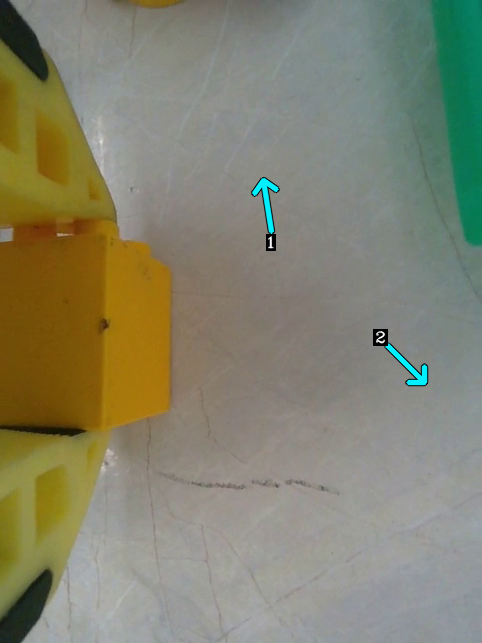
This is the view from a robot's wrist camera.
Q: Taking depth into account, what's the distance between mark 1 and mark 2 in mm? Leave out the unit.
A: 64
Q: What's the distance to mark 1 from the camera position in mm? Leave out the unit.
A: 104
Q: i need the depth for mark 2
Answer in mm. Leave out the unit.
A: 91
